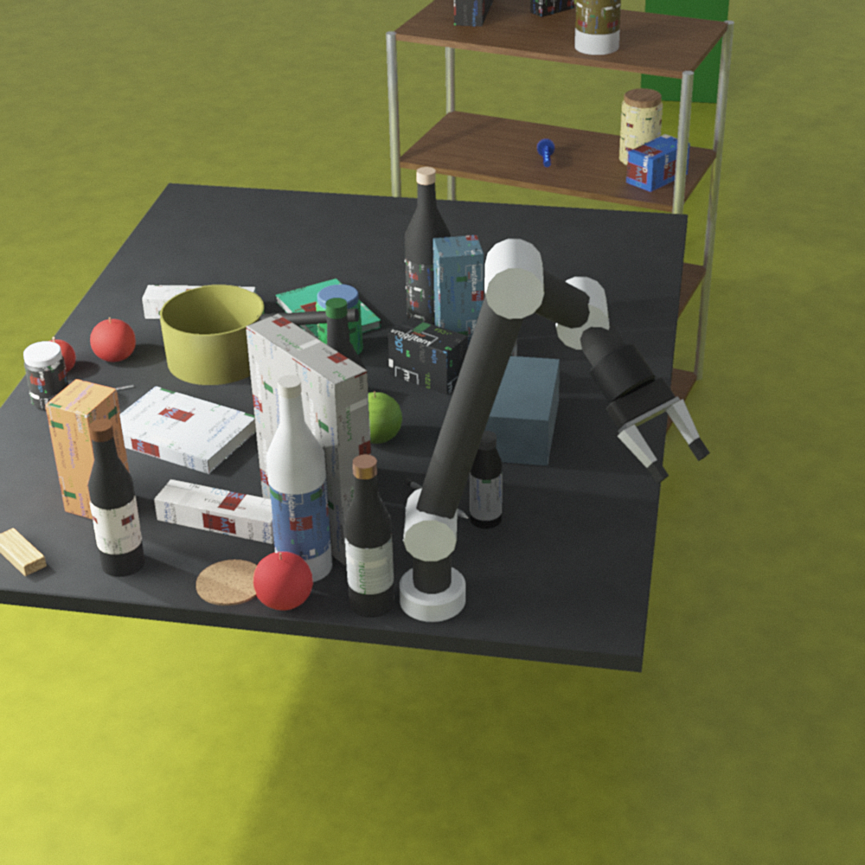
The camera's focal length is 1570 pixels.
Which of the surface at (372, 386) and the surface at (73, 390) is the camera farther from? the surface at (372, 386)
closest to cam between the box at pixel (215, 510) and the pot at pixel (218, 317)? the box
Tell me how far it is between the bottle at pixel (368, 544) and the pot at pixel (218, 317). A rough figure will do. 81 centimeters
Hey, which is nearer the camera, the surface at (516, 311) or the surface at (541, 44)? the surface at (516, 311)
